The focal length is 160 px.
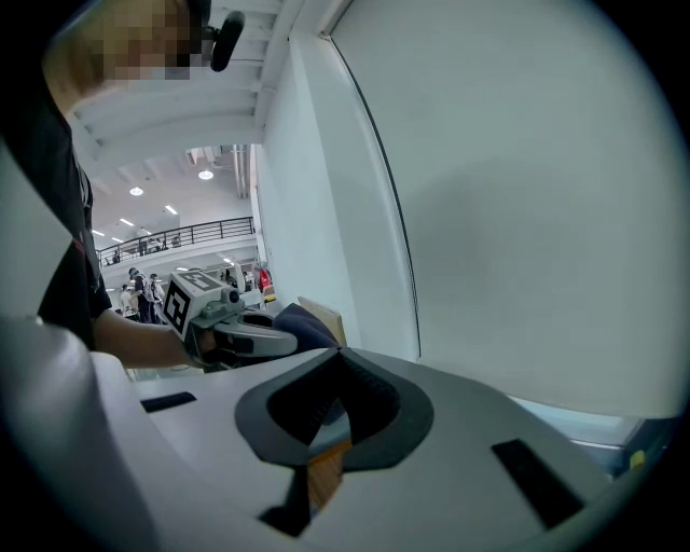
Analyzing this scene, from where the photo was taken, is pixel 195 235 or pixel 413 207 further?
pixel 195 235

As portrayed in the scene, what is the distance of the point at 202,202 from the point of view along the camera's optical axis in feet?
14.217

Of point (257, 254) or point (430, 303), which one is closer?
point (430, 303)

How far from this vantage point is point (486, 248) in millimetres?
305

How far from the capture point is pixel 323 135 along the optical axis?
42.1 cm

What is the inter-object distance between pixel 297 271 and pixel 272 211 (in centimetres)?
87.0

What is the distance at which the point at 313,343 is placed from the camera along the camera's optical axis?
7.27 inches

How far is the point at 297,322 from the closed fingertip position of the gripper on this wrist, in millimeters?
105

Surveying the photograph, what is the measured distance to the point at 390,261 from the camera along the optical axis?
50.8 cm

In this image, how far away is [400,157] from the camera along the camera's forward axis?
1.474 ft

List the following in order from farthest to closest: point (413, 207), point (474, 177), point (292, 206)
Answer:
point (292, 206)
point (413, 207)
point (474, 177)

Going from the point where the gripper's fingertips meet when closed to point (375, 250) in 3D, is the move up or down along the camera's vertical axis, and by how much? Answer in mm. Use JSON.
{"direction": "up", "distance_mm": 115}

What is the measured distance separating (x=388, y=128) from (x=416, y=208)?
31.1cm

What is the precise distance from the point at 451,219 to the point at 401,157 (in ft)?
0.852

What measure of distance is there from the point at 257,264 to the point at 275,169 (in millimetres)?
4370

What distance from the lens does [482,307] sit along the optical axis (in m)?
0.329

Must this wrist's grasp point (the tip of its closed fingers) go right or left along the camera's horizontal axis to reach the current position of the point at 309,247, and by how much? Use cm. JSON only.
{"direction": "left", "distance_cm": 13.4}

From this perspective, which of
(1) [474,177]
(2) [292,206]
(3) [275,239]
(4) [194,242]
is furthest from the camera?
(4) [194,242]

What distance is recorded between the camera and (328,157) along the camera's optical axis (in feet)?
1.390

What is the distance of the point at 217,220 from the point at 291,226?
5848 millimetres

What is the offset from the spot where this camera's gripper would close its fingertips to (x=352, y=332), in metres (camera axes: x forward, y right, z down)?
(0.373, 0.032, 0.135)

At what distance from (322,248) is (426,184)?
1.240 feet

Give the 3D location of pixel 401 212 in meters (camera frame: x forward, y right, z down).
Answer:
(0.501, 0.189, -0.191)

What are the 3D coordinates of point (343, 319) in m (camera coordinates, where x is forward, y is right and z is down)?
(0.512, -0.002, 0.157)

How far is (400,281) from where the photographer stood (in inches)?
20.64

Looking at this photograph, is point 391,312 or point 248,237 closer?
point 391,312

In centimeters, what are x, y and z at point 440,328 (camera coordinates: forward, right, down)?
(44.3, 29.7, 17.6)
